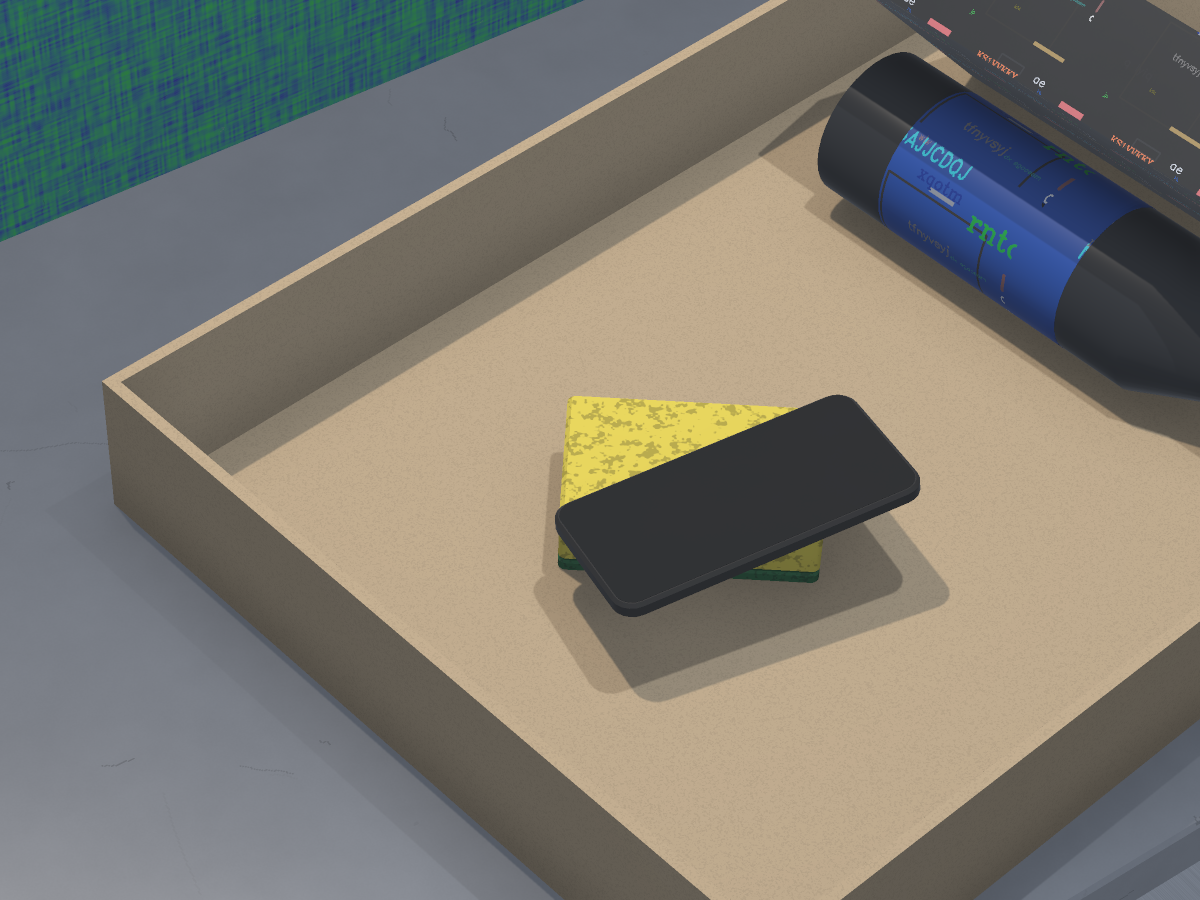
farther target (the surface at column 637, row 865, the surface at column 731, row 243)	the surface at column 731, row 243
point-to-point distance the surface at column 731, row 243–the phone at column 735, row 505	0.23 m
depth of the phone at column 735, row 505	1.40 m
the surface at column 647, row 296 to the surface at column 637, row 865 dist	0.38 m
the surface at column 35, row 664 z-depth	1.40 m
camera-to-surface at column 647, row 296 distance	1.57 m
the surface at column 997, row 239 depth	1.52 m
the surface at column 1195, row 570 distance from viewpoint	1.45 m
